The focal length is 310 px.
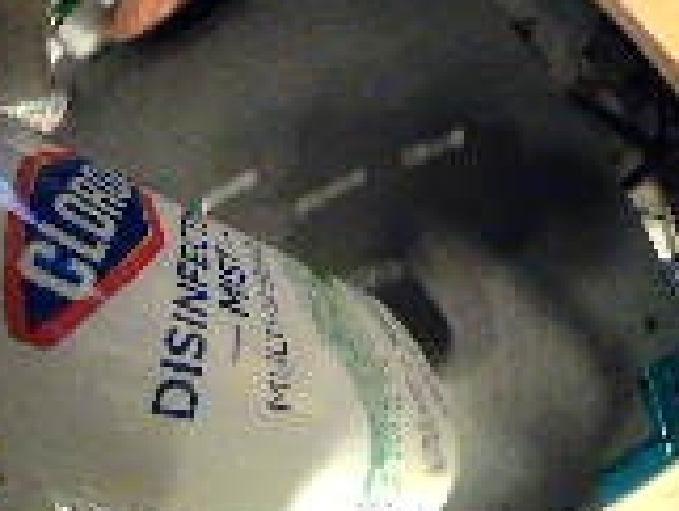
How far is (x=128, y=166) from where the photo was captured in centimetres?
28.7

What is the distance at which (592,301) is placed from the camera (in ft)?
0.488

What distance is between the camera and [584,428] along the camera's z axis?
13.8cm

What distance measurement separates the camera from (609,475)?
0.417ft

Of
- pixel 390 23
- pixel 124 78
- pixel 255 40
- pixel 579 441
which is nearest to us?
pixel 579 441

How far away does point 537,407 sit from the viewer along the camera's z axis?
15.0 centimetres

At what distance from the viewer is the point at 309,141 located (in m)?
0.222

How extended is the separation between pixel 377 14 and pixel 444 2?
0.190 ft

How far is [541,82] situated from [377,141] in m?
0.125

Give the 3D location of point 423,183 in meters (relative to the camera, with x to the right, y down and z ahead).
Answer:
(0.052, -0.045, 0.191)

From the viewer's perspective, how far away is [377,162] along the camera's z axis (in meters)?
0.203

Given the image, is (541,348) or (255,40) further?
(255,40)

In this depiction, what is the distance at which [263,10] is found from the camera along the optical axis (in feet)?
0.889

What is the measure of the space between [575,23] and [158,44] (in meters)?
0.604

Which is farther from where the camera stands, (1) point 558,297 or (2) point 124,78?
(2) point 124,78

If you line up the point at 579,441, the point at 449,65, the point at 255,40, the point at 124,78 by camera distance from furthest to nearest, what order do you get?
the point at 124,78, the point at 255,40, the point at 449,65, the point at 579,441

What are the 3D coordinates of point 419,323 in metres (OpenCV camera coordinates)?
(0.046, 0.040, 0.180)

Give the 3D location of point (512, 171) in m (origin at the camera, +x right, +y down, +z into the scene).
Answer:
(0.106, -0.053, 0.175)

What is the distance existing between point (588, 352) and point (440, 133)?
0.166 meters

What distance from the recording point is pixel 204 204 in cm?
24.4

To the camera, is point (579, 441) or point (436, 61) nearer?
point (579, 441)

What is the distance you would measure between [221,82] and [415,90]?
0.178m

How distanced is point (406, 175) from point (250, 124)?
0.135 meters
